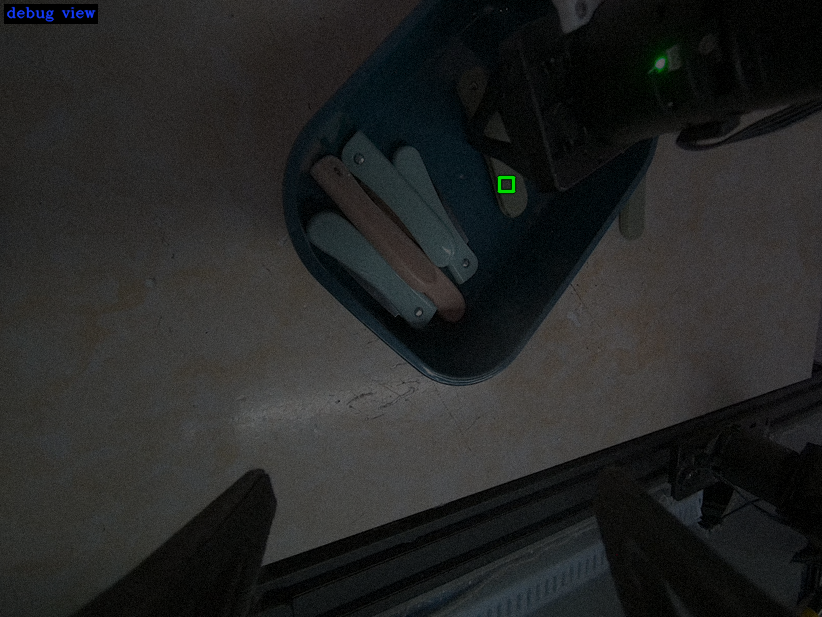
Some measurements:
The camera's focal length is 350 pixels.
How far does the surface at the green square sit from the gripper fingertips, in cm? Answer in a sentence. Right now, the surface at the green square is 21.2 cm from the gripper tips.
